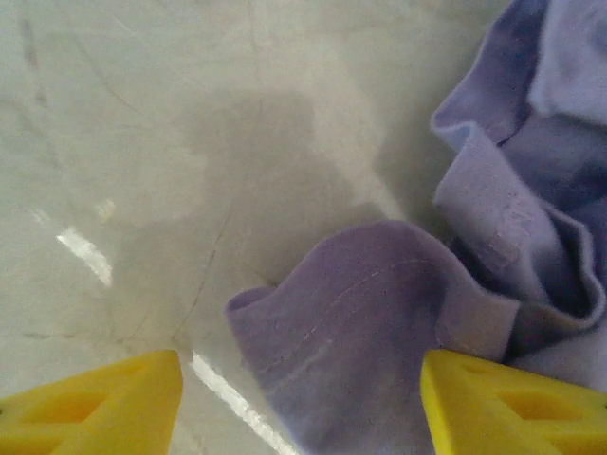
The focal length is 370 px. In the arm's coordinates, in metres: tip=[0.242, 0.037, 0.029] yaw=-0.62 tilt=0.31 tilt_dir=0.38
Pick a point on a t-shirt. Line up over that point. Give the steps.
T-shirt: pixel (360, 313)
Spot straight below the gripper: (301, 369)
Error right in the picture ~ 0.015 m
Error up in the picture ~ 0.015 m
Picture right, in the arm's axes = (cos(yaw), sin(yaw)) = (cos(-0.62), sin(-0.62)) = (0.814, -0.581)
Picture up, in the arm's axes = (-sin(yaw), cos(yaw)) = (0.581, 0.814)
Move = error right * picture right + error up * picture up = 0.015 * (0.814, -0.581) + 0.015 * (0.581, 0.814) = (0.021, 0.003) m
New position = tip + move = (0.242, 0.037) + (0.021, 0.003) = (0.263, 0.040) m
Distance to move = sqrt(0.021**2 + 0.003**2) = 0.021 m
Lined up already (within 0.02 m)? 0.021 >= 0.02, so no
